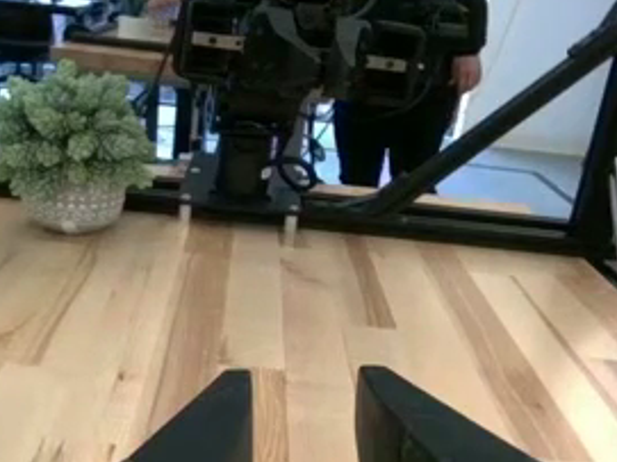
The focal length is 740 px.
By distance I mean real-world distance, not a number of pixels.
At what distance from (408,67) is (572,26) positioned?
12.767ft

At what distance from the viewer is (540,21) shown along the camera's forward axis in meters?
4.136

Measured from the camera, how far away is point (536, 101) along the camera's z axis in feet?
2.452

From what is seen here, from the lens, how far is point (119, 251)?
2.080ft

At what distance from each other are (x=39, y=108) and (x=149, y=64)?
141.1 cm

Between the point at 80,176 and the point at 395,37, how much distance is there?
0.280m

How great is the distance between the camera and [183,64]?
1.790ft

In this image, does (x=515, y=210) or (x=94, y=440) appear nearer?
(x=94, y=440)

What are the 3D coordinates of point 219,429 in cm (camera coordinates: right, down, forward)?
(-1.0, 2.2, 8.2)

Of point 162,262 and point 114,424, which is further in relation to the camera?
point 162,262

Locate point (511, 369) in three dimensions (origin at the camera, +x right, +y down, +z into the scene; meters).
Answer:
(0.141, 0.098, 0.528)

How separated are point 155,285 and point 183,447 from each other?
0.512 meters

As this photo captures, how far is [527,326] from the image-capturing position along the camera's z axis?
1.995 feet

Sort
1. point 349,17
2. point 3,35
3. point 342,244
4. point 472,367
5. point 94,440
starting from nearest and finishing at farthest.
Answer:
1. point 94,440
2. point 472,367
3. point 349,17
4. point 342,244
5. point 3,35

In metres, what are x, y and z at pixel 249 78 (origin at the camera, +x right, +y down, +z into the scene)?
(-0.046, -0.114, 0.559)

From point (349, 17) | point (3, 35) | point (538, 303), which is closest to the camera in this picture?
point (349, 17)

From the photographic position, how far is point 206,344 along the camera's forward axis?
0.498 m

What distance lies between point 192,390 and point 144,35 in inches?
77.14

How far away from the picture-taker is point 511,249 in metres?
0.792

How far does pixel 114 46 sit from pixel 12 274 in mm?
1662

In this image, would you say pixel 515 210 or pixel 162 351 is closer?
pixel 162 351

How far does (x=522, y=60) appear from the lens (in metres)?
4.184

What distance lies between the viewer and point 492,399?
0.484 metres
